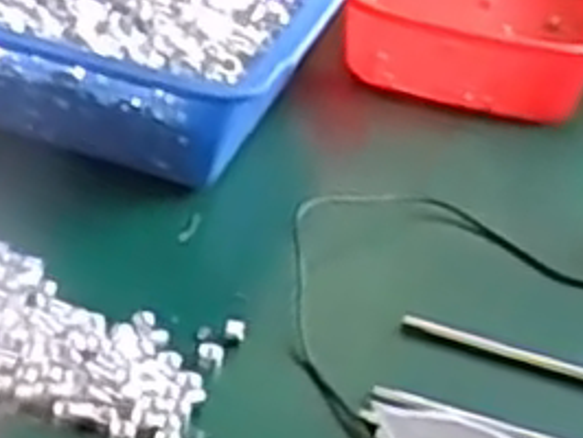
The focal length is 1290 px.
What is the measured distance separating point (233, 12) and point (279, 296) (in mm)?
227

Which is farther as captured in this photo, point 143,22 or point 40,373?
point 143,22

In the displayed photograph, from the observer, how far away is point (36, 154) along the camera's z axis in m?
0.837

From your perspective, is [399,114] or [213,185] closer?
[213,185]

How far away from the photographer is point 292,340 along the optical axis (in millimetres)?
710

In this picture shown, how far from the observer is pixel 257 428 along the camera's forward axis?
2.159 ft

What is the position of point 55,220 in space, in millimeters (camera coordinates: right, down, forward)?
(-144, 1, 785)

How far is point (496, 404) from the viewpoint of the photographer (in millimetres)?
689

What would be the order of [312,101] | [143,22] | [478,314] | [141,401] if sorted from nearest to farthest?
1. [141,401]
2. [478,314]
3. [143,22]
4. [312,101]

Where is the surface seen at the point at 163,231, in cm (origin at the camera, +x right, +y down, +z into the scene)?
(-7.8, 0.7, 78.7)

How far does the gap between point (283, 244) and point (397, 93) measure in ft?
0.783

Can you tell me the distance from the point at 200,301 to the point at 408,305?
0.400 ft

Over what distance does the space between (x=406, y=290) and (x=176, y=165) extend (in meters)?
0.161

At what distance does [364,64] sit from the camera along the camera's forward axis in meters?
0.967

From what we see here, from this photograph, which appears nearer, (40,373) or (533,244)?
(40,373)

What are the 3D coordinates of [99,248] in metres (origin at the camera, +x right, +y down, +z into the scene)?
(-0.114, 0.018, 0.768)

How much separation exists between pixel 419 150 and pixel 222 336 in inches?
10.13

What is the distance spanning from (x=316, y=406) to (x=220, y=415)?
0.051 meters

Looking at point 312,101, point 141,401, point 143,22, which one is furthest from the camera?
point 312,101

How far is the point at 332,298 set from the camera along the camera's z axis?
2.442ft

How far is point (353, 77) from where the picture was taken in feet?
3.172

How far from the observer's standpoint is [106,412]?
25.32 inches

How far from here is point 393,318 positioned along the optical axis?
29.30 inches
